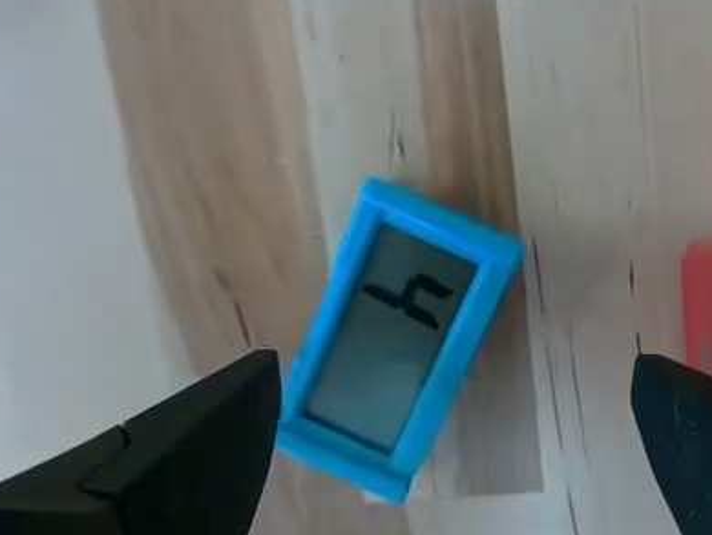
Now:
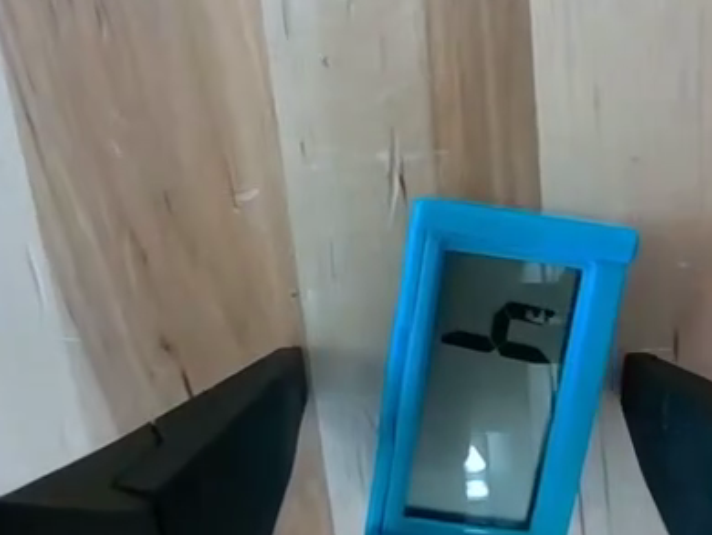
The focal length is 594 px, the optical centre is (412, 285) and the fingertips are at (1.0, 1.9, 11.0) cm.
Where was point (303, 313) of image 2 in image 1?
[326, 251]
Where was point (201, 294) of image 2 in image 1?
[250, 241]
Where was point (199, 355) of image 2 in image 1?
[248, 289]
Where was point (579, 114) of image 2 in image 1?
[541, 94]
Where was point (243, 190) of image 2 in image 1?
[280, 156]
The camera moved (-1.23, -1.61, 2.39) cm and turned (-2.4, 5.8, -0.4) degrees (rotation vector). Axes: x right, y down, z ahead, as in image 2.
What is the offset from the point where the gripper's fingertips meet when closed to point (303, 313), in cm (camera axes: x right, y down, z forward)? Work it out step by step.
Same point in image 1: (326, 251)
Lens distortion: small
Without the rotation = (326, 251) rotated by (2.4, -5.8, 0.4) degrees = (263, 224)
Shift in y = 224 - 313 = -89 px
Pixels from centre = 224 - 285 = -61 px
Depth = (focal length * move down - pixels from centre * move ahead) / shift = (594 * (-1.61) - (-61) * 2.39) / (-89) = (-956.34 - (-145.79)) / (-89) = -810.55 / (-89) = 9.1 cm
Right of the camera = (x - centre x) * depth / focal length = (303 - 412) * 9.1 / 594 = -1.7 cm
Down from the camera = (y - centre y) * depth / focal length = (313 - 285) * 9.1 / 594 = 0.4 cm
Offset = (right, down, depth) - fingertips = (-1.7, 0.4, 9.1) - (1.0, 1.9, 11.0) = (-2.7, -1.5, -1.9) cm
If I closed now, would that point be between the fingertips? no
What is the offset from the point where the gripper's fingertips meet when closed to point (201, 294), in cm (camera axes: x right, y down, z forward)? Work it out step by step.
Same point in image 1: (250, 241)
Lens distortion: small
Without the rotation = (250, 241) rotated by (2.4, -5.8, 0.4) degrees = (183, 213)
Shift in y = 213 - 294 = -81 px
Pixels from centre = 213 - 285 = -72 px
Depth = (focal length * move down - pixels from centre * move ahead) / shift = (594 * (-1.61) - (-72) * 2.39) / (-81) = (-956.34 - (-172.08)) / (-81) = -784.26 / (-81) = 9.7 cm
Right of the camera = (x - centre x) * depth / focal length = (201 - 412) * 9.7 / 594 = -3.4 cm
Down from the camera = (y - centre y) * depth / focal length = (294 - 285) * 9.7 / 594 = 0.1 cm
Offset = (right, down, depth) - fingertips = (-3.4, 0.1, 9.7) - (1.0, 1.9, 11.0) = (-4.4, -1.8, -1.3) cm
If I closed now, would that point be between the fingertips? no
